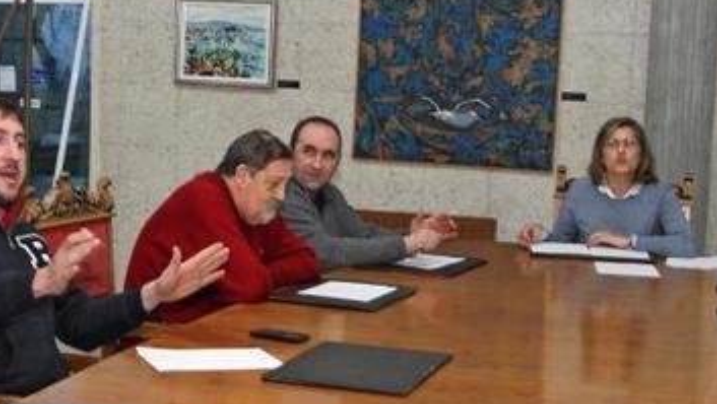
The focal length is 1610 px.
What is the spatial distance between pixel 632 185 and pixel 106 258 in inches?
96.6

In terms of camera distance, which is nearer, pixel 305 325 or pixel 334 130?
pixel 305 325

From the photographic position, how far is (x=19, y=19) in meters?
8.96

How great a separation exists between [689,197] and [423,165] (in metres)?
1.79

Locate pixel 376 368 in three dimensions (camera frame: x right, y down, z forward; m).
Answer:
(0.04, 0.37, 3.53)

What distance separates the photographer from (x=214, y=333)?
3954mm

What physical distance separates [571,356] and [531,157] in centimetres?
430

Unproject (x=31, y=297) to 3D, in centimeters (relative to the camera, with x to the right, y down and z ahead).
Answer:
(-76, 22, 368)

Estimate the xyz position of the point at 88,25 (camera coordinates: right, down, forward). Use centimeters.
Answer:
(-148, -97, 882)

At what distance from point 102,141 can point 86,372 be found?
5.44 meters

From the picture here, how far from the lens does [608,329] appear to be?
4.38 m

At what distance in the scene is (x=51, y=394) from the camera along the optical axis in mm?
3110

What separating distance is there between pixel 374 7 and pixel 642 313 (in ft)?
12.6

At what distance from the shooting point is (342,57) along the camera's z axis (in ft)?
27.4

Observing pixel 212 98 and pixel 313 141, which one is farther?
pixel 212 98

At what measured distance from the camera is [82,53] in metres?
8.87

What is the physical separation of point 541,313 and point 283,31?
4093 mm

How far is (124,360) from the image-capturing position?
352 centimetres

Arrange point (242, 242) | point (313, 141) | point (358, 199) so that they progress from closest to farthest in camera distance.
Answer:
point (242, 242) → point (313, 141) → point (358, 199)

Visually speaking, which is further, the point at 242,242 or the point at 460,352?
the point at 242,242

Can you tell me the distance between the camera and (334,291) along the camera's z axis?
4755mm

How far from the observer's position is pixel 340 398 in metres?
3.24

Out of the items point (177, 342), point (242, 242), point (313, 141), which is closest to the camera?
point (177, 342)
